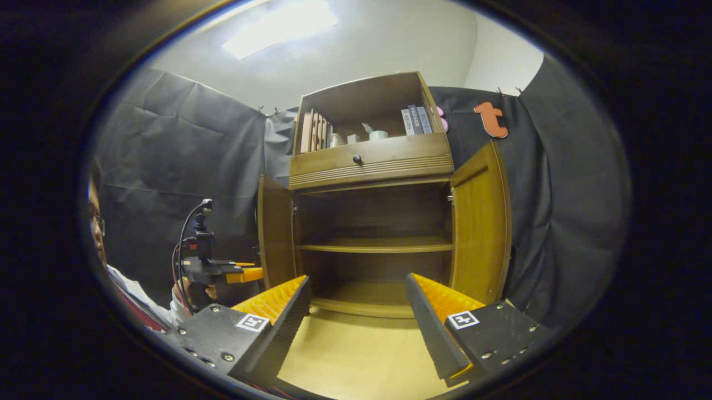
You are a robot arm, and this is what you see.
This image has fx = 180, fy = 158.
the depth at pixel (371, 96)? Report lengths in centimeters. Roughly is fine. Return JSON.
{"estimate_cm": 79}
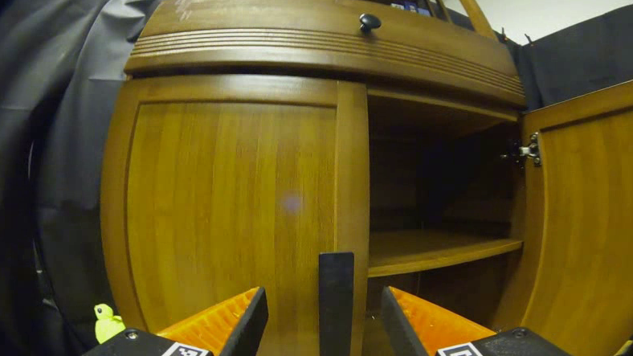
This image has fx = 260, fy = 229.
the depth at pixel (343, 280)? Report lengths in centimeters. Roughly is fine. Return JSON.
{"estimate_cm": 19}
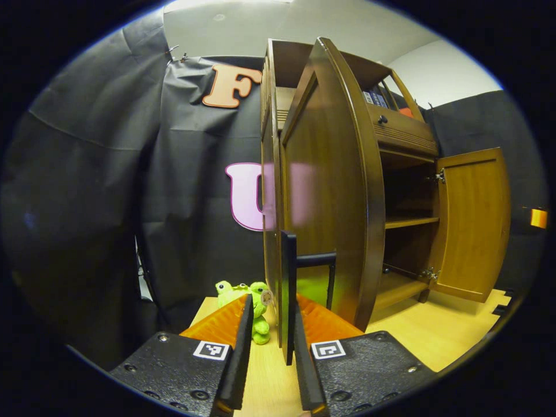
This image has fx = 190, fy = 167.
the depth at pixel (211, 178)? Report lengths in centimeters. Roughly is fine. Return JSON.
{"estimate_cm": 65}
